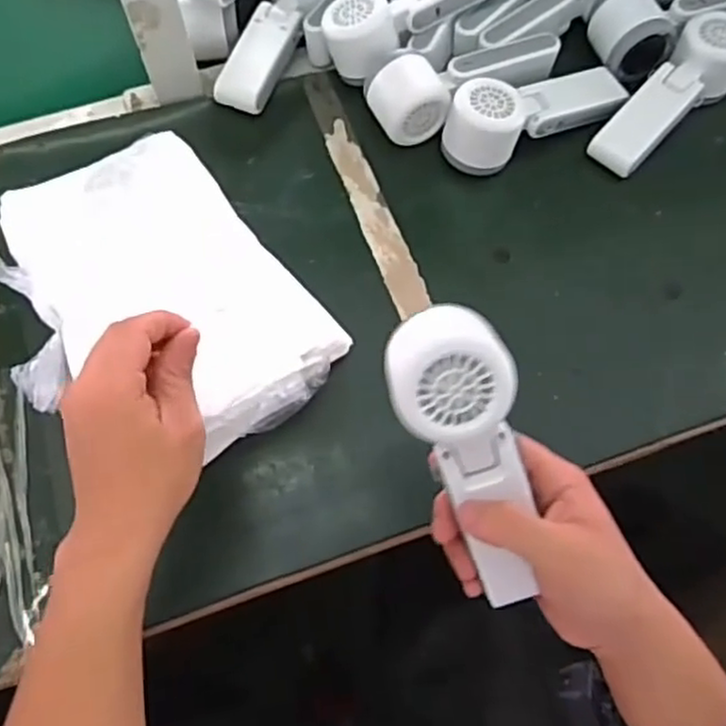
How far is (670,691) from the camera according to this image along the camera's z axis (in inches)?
14.31

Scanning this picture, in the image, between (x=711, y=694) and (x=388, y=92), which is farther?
(x=388, y=92)

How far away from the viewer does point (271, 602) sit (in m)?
0.726

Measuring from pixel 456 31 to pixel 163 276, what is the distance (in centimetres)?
33.2

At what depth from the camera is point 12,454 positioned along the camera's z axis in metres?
0.483

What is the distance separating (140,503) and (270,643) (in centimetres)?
42.9

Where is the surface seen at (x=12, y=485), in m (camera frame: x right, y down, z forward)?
(-0.237, 0.083, 0.476)

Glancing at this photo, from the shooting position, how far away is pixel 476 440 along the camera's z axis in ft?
1.179

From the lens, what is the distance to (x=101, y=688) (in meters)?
0.338

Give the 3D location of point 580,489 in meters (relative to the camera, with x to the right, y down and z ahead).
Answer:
(0.114, 0.066, 0.368)

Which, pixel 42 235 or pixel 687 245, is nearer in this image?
pixel 42 235

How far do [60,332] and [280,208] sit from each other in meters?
0.192

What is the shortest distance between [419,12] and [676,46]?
22.0cm

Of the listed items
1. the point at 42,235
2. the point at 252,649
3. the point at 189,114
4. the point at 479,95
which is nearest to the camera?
the point at 42,235

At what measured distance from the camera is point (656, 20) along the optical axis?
0.589 metres

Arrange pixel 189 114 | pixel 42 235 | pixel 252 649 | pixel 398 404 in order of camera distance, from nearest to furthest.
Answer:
pixel 398 404, pixel 42 235, pixel 189 114, pixel 252 649

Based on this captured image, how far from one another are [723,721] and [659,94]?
469mm

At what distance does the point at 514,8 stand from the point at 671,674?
0.526 meters

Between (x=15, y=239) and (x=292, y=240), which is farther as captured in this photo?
(x=292, y=240)

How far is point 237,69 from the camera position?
588 millimetres

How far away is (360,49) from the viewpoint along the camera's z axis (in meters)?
0.579

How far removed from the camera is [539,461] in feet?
1.230

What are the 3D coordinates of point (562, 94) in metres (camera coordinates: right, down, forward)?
(0.165, -0.222, 0.583)
